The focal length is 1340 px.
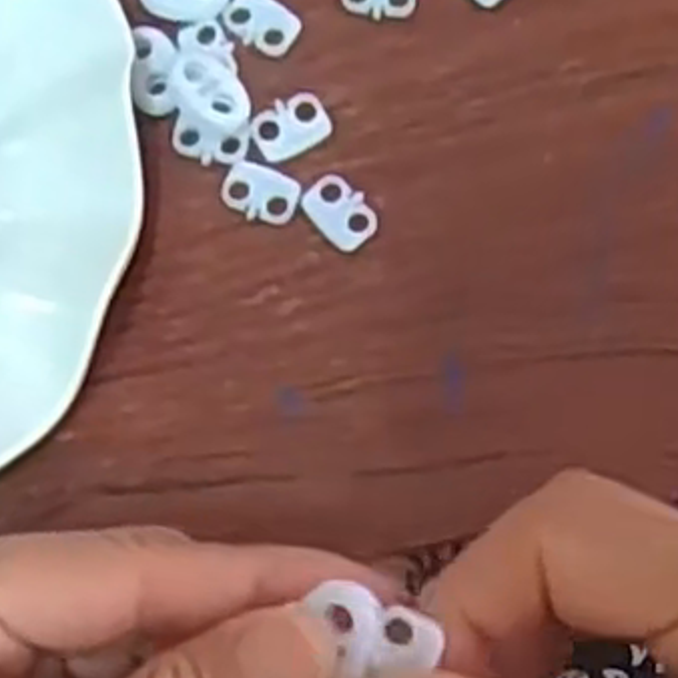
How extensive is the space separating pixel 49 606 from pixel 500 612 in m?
0.07

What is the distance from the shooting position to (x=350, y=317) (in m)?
0.33

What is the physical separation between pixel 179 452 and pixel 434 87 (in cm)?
11.1

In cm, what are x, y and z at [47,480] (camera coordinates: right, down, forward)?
(-6.9, 3.4, 32.4)

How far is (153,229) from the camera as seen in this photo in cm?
33.9

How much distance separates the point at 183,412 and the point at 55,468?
0.03 metres

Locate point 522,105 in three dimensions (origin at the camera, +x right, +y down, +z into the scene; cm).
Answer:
(4.6, -5.8, 34.0)

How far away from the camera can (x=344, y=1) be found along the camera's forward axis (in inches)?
13.80

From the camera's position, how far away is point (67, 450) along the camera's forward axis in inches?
12.83

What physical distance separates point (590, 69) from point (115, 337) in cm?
13.5

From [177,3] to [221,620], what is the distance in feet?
0.60

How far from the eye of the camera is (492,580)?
22.4 cm

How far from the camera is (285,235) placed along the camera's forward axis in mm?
336

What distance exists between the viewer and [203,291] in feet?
1.10

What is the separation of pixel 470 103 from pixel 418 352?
6.5 cm

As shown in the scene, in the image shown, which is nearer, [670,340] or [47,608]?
[47,608]

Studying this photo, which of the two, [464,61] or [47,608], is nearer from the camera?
[47,608]

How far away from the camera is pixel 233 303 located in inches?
13.13

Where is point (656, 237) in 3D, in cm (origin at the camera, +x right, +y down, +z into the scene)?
(7.8, -2.5, 32.7)

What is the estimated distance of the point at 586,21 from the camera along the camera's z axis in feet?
1.13
